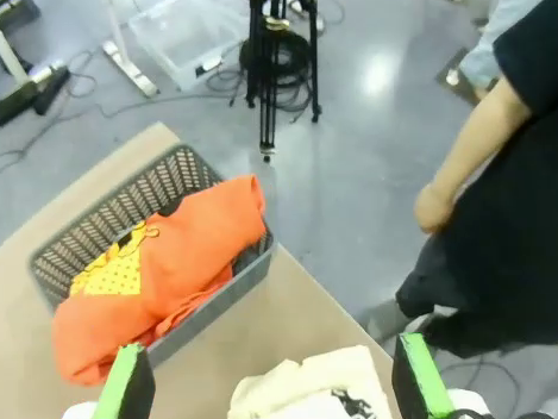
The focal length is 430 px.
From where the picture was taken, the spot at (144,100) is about 193.6 cm away.
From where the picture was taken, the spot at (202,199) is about 58.6 cm away.
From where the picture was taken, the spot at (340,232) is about 165.2 cm away.
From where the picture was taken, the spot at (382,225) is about 167.0 cm away.
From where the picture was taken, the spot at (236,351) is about 61.4 cm away.
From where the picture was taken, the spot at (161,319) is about 54.0 cm away.
